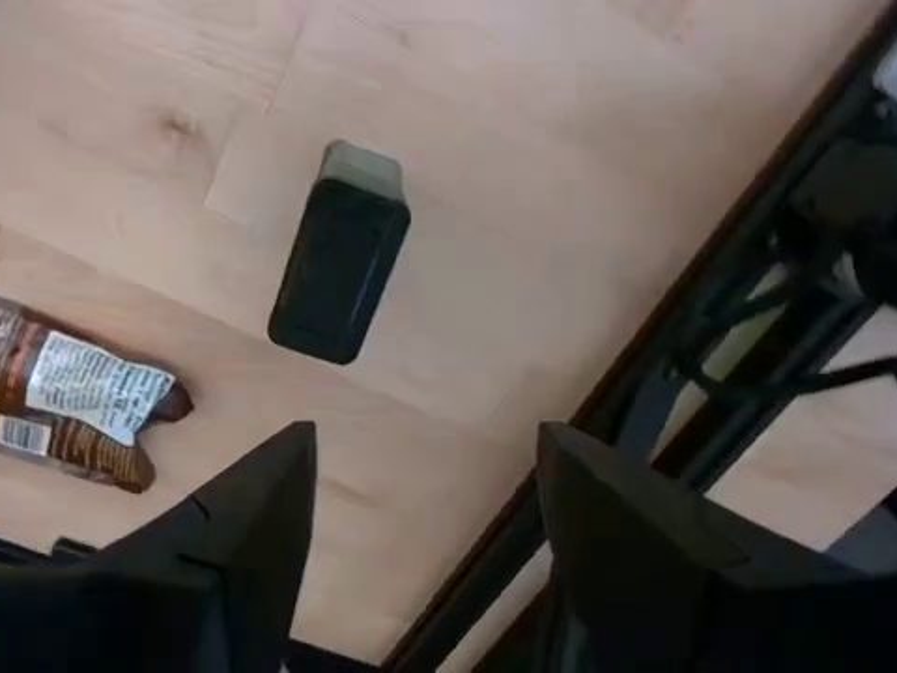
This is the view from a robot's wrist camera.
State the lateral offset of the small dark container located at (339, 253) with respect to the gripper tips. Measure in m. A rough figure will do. Best guess: 0.02 meters to the left.
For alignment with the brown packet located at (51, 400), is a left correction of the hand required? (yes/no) Yes
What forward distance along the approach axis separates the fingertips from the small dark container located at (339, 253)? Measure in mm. The small dark container located at (339, 253) is 87 millimeters ahead.
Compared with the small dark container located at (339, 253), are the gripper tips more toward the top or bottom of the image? The gripper tips are nearer the bottom of the image than the small dark container located at (339, 253).
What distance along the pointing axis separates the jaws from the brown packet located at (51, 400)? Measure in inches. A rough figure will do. Roughly 6 inches.
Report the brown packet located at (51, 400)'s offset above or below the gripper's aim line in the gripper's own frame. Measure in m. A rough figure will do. The up/down offset of the brown packet located at (51, 400) from the tool axis, in the end effector's frame, is 0.07 meters down.
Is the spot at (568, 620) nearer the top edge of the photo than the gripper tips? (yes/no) No.
